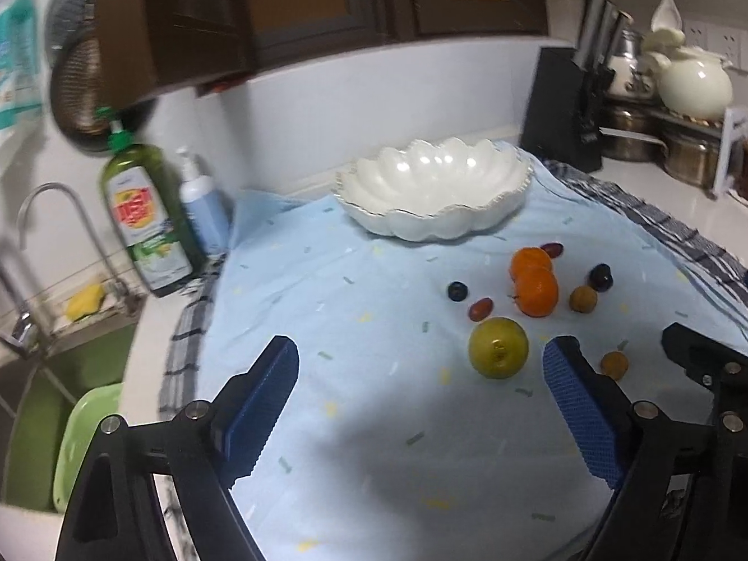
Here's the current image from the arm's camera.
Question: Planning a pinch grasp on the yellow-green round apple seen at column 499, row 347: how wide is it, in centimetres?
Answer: 4.7 cm

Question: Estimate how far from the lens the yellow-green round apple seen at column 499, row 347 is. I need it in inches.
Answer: 9.5 in

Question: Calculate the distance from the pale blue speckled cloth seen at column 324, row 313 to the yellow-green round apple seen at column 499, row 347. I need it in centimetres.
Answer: 19.1 cm

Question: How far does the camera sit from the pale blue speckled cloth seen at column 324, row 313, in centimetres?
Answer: 34.7 cm

